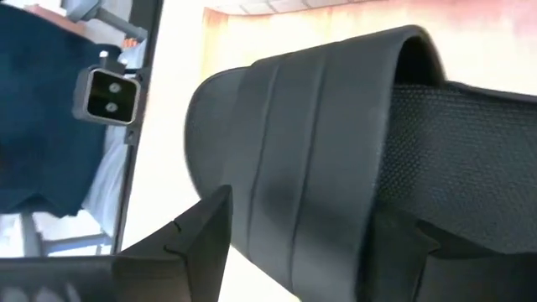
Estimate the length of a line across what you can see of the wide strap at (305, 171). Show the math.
Physical size ≈ 9.8 cm
Endpoints: (266, 272), (359, 37)
Size in the image = √((359 - 266)² + (272 - 37)²) = 253 px
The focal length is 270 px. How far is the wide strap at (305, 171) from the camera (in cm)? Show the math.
Depth = focal length × physical size / size in the image = 270 × 9.8 / 253 = 10.5 cm
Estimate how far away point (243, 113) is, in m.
0.13
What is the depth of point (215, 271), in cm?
8.1
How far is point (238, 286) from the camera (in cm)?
18.1
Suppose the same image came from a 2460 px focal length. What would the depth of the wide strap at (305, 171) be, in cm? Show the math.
Depth = focal length × physical size / size in the image = 2460 × 9.8 / 253 = 95.3 cm
